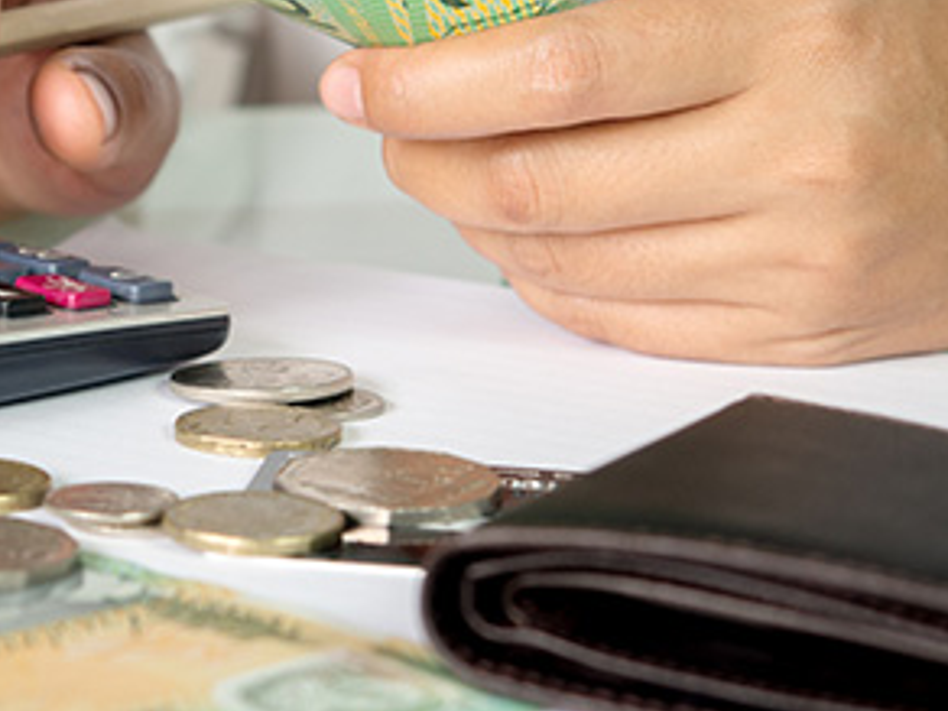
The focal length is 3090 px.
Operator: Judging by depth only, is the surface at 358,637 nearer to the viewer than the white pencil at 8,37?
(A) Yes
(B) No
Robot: (A)
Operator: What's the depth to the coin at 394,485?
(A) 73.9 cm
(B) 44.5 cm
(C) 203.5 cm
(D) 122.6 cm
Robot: (B)
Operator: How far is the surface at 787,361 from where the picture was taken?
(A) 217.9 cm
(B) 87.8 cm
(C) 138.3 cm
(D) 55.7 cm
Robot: (D)
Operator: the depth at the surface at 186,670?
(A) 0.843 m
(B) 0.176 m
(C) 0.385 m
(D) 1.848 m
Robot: (C)
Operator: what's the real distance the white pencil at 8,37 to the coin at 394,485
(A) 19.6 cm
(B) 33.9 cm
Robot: (A)
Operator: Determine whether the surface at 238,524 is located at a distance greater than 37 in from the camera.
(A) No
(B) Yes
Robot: (A)
